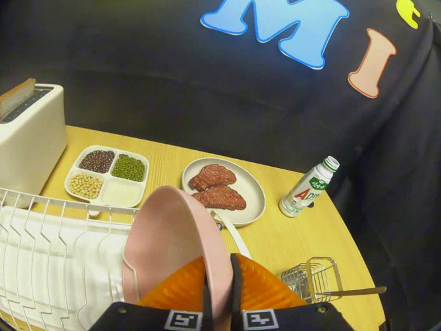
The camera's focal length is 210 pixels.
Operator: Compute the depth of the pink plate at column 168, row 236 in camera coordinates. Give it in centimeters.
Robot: The distance from the camera to the pink plate at column 168, row 236 is 21.4 centimeters.
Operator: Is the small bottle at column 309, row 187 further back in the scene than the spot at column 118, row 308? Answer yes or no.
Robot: Yes
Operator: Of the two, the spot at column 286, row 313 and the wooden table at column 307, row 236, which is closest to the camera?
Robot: Comparing how far the spot at column 286, row 313 and the wooden table at column 307, row 236 are from the camera, the nearer is the spot at column 286, row 313.
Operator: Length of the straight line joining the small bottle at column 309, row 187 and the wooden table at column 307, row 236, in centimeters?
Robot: The distance from the small bottle at column 309, row 187 to the wooden table at column 307, row 236 is 14.8 centimeters.
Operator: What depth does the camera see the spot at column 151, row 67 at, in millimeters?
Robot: In camera coordinates, the spot at column 151, row 67 has a depth of 422 millimeters.
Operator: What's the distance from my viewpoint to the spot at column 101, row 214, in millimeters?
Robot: The spot at column 101, row 214 appears at a camera distance of 305 millimeters.
